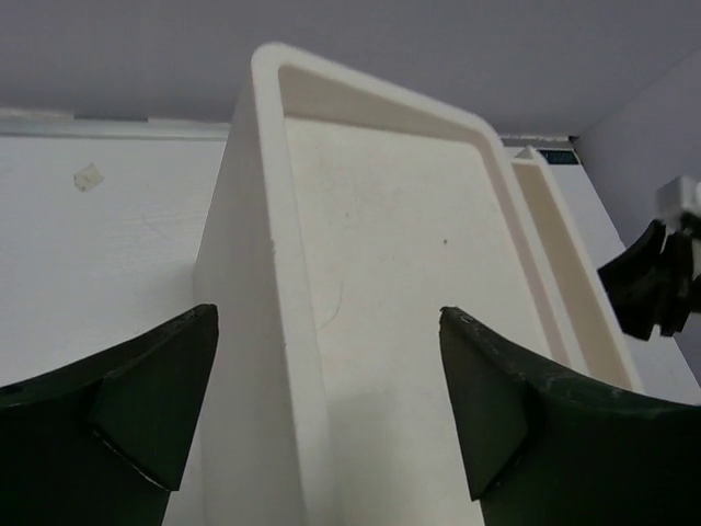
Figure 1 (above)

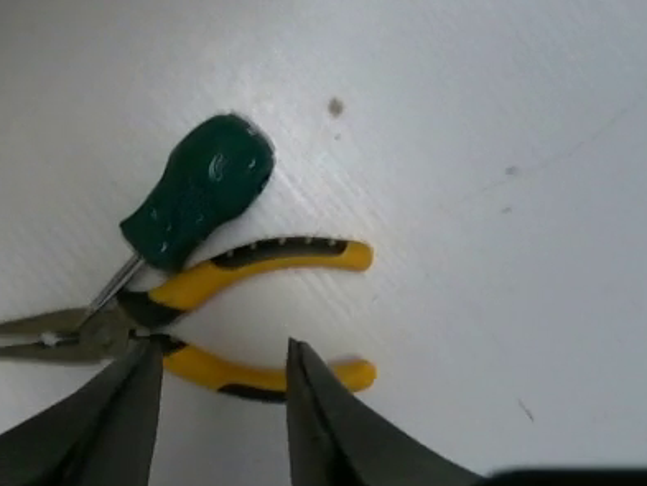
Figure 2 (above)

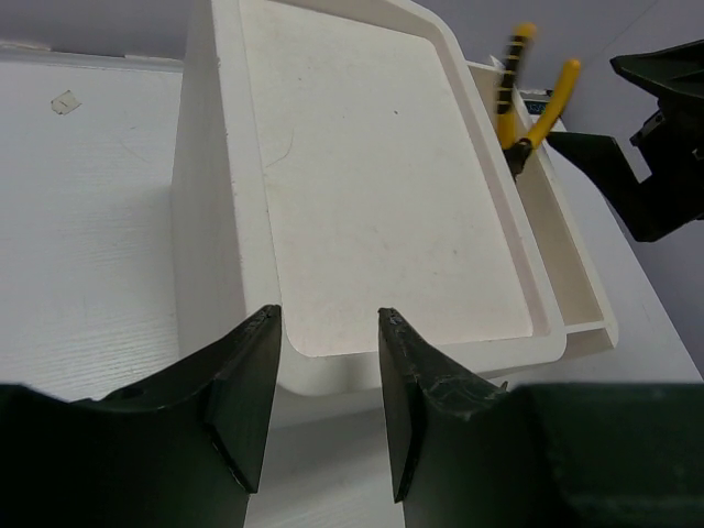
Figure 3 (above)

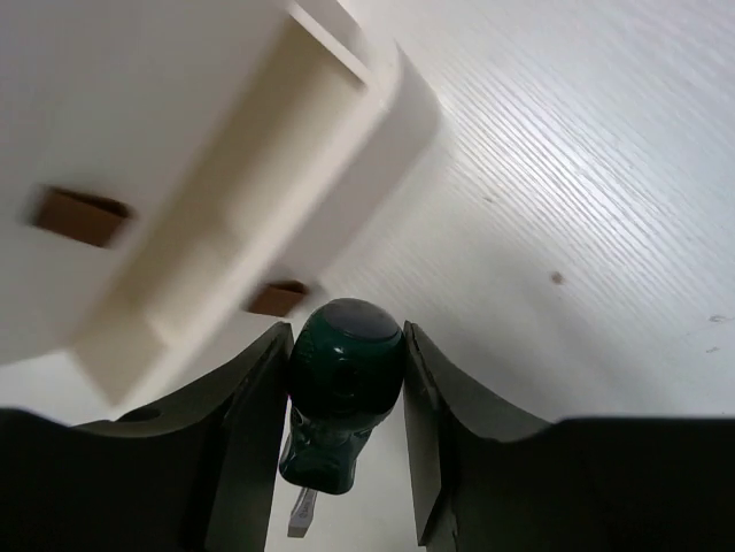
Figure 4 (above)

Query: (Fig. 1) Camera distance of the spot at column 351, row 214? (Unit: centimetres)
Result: ~24.3 cm.
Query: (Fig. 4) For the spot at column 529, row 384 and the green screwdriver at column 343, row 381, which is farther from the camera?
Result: The spot at column 529, row 384.
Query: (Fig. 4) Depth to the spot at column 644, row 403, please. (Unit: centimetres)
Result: ~23.1 cm.
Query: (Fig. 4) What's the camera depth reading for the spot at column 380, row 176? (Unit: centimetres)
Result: ~25.7 cm.
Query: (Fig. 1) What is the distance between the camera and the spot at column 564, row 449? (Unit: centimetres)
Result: ~6.4 cm.
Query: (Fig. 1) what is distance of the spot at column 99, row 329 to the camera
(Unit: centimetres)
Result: ~38.5 cm.
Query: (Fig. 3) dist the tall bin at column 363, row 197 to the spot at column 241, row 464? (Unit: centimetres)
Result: ~17.2 cm.
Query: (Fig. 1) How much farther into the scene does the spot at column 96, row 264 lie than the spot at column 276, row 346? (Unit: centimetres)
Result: ~23.6 cm.
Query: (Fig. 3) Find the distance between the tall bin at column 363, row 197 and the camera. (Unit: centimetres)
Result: ~24.1 cm.
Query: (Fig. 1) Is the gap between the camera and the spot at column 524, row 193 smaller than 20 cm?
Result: No.
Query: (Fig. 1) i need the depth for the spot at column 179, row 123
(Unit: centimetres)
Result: ~51.1 cm.
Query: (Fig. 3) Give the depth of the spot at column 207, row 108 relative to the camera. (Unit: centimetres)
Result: ~21.7 cm.
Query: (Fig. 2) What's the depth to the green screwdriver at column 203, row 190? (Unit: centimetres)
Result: ~22.0 cm.
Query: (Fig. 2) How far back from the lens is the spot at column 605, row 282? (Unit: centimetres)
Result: ~26.9 cm.
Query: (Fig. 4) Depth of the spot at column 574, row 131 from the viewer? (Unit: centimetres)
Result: ~23.2 cm.
